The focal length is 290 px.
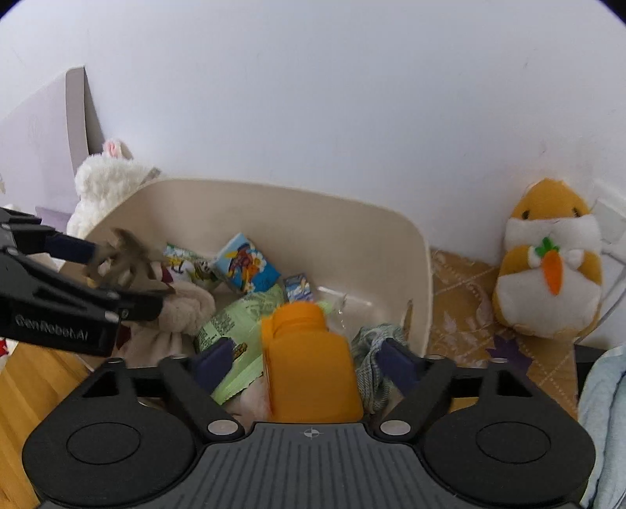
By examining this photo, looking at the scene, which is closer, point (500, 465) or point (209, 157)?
point (500, 465)

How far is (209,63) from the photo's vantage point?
0.28 meters

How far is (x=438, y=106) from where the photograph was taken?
0.799ft

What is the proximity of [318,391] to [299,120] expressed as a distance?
0.29 metres

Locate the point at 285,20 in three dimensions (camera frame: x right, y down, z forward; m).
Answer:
(-0.026, -0.265, 0.222)

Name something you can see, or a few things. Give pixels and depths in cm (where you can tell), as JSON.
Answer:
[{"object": "checked cloth", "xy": [371, 351]}, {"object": "hamster plush", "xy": [548, 266], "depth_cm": 20.8}, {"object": "blue carton", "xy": [246, 268], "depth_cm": 28.4}, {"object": "orange bottle", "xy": [308, 360], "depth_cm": 15.6}, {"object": "beige bin", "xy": [414, 250], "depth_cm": 21.3}, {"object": "green packet", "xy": [234, 325]}]

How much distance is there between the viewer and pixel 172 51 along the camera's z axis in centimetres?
27.3

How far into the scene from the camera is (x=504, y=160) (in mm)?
251

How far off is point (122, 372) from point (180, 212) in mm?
265

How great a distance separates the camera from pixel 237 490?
40mm

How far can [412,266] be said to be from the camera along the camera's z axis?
0.22m

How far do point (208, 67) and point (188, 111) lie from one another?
75 mm

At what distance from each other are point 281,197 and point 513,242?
0.23m

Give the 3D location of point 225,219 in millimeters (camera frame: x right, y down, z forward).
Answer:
(-88, -57, 293)

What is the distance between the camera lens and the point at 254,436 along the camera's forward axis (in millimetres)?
55

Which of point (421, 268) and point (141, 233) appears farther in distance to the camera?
point (141, 233)

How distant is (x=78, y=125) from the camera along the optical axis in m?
0.35

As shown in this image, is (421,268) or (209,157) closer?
(421,268)
